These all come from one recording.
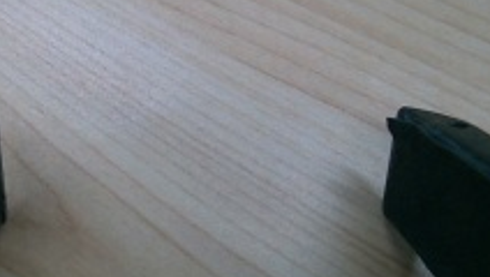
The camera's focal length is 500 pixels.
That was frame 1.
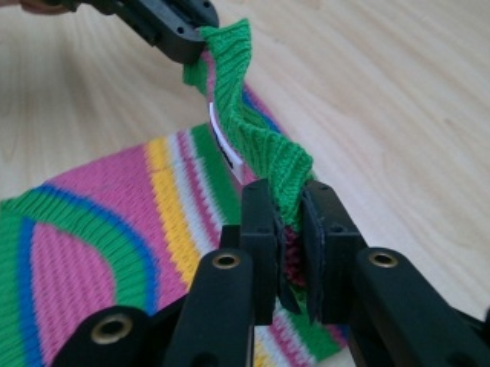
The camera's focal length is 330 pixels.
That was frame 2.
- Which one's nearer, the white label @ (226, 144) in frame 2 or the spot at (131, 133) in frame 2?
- The white label @ (226, 144) in frame 2, by the look of it.
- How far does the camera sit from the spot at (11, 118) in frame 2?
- Approximately 25.8 centimeters.
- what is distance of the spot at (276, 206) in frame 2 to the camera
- Approximately 9.8 centimeters.
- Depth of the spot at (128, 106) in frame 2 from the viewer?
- It's about 25.9 centimeters away.
